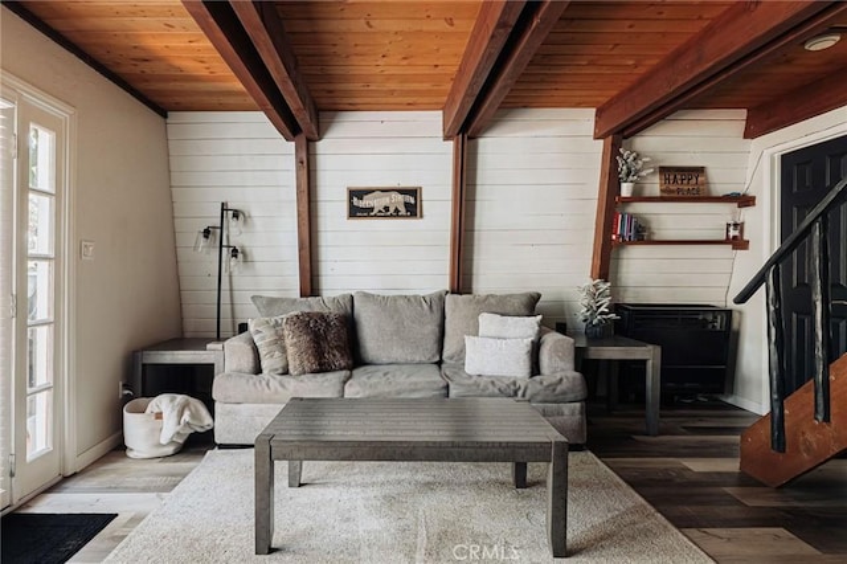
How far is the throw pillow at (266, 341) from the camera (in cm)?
323.6
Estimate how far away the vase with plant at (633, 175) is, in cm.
399.2
